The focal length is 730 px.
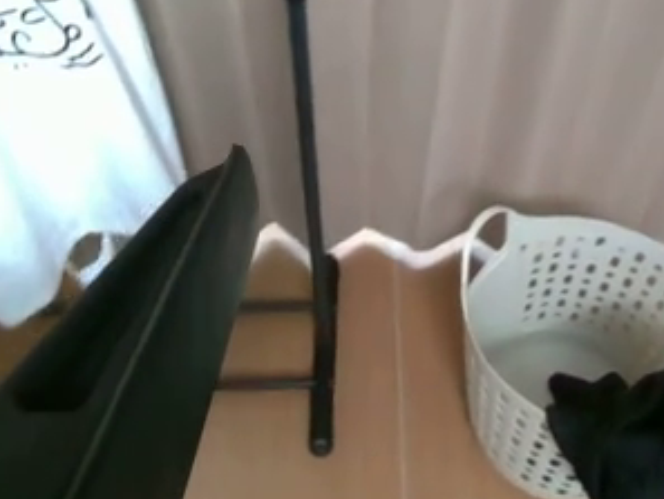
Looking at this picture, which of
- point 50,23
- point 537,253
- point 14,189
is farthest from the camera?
point 537,253

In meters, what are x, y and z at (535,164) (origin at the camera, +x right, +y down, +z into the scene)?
(0.369, -0.154, 1.282)

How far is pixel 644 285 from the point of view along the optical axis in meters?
1.186

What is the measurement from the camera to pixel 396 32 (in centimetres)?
113.1

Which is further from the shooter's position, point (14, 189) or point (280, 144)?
point (280, 144)

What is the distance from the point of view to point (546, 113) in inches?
46.63

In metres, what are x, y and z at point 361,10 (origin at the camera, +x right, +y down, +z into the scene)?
(0.048, -0.368, 1.119)

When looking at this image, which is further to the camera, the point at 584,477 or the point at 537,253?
the point at 537,253

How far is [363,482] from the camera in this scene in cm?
124.9

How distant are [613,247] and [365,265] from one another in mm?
537

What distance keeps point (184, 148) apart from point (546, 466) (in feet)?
2.514

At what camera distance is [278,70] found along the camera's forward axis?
1.192 m

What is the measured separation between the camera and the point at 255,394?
1.359 meters

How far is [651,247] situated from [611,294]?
146 mm

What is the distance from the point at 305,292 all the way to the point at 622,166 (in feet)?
2.185

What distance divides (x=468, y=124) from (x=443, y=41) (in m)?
0.205

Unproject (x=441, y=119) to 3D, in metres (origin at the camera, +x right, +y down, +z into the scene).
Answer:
(0.188, -0.220, 1.219)

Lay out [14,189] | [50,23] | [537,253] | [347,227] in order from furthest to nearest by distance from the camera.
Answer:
[347,227] > [537,253] > [14,189] > [50,23]

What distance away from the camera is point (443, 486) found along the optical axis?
1.236m

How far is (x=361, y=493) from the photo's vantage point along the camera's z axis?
4.063ft

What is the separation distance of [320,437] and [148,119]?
0.587 m

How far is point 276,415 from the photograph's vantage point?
1.335 metres
